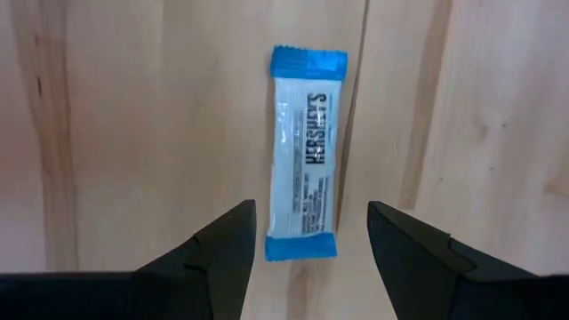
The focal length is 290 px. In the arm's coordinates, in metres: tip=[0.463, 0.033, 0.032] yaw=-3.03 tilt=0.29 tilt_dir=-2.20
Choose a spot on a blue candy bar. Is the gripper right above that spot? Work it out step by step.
Blue candy bar: pixel (305, 153)
Where the gripper would land: (299, 197)
Gap right in the picture ≈ 0.002 m
Gap up in the picture ≈ 0.021 m
Picture right, in the arm's axes = (cos(yaw), sin(yaw)) = (cos(-3.03), sin(-3.03)) = (-0.994, -0.111)
Picture up, in the arm's axes = (-sin(yaw), cos(yaw)) = (0.111, -0.994)
Move = gap right × picture right + gap up × picture up = 0.002 × (-0.994, -0.111) + 0.021 × (0.111, -0.994) = (0.000, -0.021) m
Goal = tip + move = (0.463, 0.033) + (0.000, -0.021) = (0.463, 0.012) m
Distance to move = √(0.000² + (-0.021)²) = 0.021 m
Lined up (within 0.02 m)? 0.021 ≥ 0.02, so no
